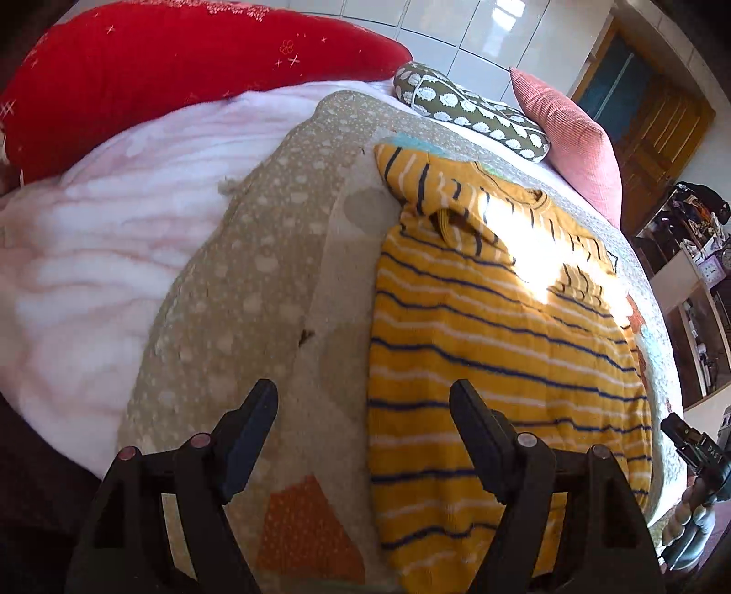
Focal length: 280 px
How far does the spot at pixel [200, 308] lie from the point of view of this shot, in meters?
The depth is 0.162 meters.

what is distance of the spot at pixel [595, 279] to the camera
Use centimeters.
It's roughly 31.8 centimeters from the lens.

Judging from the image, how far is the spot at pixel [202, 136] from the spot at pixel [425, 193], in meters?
They're about 0.303 meters apart.

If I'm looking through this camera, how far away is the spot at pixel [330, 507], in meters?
Depth: 0.121 meters.

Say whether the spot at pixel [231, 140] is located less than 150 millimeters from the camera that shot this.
No.

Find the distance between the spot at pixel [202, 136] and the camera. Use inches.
Roughly 11.0 inches from the viewpoint.

